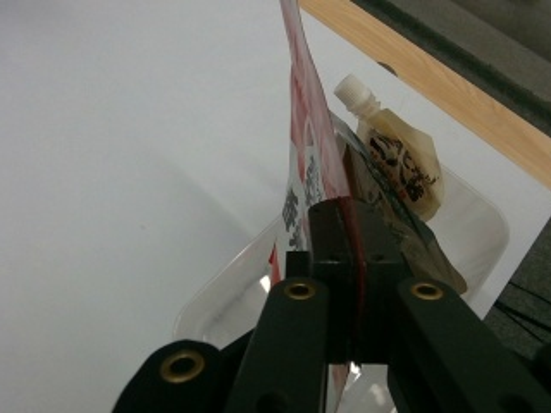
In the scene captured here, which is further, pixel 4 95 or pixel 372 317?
pixel 4 95

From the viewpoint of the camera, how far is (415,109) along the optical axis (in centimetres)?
42.8

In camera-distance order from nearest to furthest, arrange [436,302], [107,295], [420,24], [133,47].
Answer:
[436,302] → [107,295] → [133,47] → [420,24]

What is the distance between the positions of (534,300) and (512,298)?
6.8cm

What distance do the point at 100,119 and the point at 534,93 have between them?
1.46 metres

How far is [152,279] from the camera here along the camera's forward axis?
335 mm

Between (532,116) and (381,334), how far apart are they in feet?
4.92

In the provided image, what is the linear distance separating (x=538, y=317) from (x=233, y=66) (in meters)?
1.04

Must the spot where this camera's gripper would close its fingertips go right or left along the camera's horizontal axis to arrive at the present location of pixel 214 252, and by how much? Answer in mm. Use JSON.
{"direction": "left", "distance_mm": 73}

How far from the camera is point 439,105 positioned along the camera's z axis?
45.7 cm

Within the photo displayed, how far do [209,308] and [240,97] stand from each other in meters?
0.24

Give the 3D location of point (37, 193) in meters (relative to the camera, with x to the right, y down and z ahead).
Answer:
(-0.221, -0.012, 0.367)

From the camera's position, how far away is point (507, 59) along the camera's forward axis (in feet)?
4.42

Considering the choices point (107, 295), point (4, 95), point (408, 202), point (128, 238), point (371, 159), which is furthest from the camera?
point (4, 95)

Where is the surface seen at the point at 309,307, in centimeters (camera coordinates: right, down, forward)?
(0.6, 1.8, 6.8)

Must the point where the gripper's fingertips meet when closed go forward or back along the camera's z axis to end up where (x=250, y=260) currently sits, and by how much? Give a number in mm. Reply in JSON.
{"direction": "forward", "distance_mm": 204}

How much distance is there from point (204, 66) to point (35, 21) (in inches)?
8.17

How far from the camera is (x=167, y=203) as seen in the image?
36.6 cm

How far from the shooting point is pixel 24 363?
305 millimetres

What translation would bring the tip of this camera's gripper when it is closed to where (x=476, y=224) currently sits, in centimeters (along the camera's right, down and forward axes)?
(14.2, 0.8, 17.5)

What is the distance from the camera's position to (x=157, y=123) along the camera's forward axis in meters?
0.41

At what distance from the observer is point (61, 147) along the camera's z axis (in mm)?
390

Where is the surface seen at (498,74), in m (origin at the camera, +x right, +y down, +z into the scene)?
(0.826, -0.489, 1.312)

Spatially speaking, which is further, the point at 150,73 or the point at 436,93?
the point at 436,93

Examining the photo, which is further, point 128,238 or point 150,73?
point 150,73

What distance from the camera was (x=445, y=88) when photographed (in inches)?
18.53

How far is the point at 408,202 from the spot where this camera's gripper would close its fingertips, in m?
0.17
